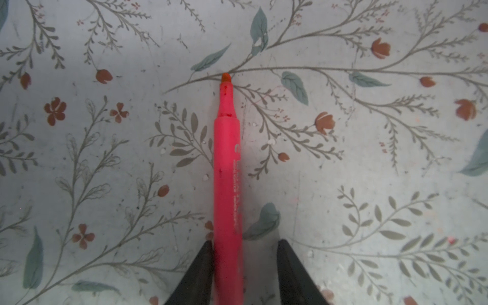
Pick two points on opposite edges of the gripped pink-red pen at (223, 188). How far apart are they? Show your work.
True size ≈ 1.4 cm
Edges: (214, 189), (240, 188)
Size in pixels = sqrt((240 - 214)^2 + (189 - 188)^2) = 26 px
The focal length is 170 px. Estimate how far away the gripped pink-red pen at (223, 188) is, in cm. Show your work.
Depth = focal length * true size / size in pixels = 170 * 1.4 / 26 = 9.2 cm
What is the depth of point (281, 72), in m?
0.105
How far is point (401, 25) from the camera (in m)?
0.102
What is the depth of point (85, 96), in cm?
11.3
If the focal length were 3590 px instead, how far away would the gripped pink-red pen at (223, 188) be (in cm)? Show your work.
Depth = focal length * true size / size in pixels = 3590 * 1.4 / 26 = 193.3 cm
